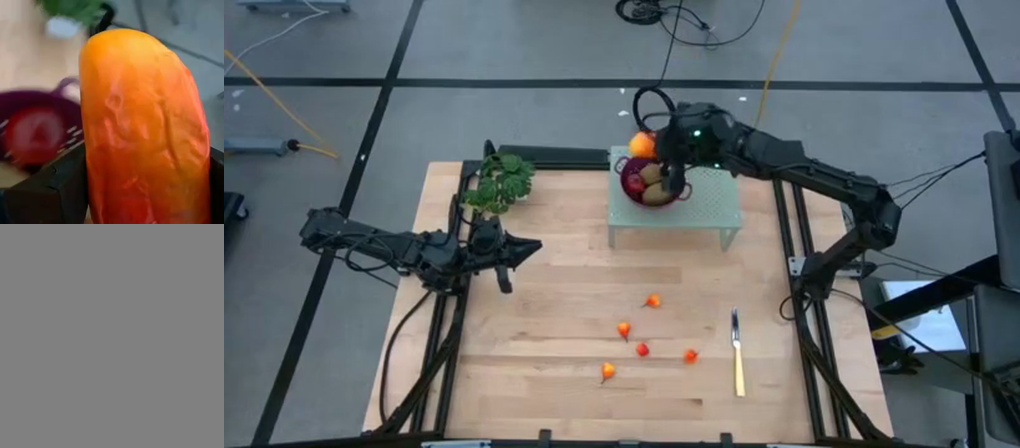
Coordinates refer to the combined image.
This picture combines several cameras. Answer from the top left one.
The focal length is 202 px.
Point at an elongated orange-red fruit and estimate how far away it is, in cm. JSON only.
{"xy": [144, 125], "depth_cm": 7.6}
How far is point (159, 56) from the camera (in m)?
0.08
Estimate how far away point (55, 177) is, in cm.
6.5
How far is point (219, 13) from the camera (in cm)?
382.3
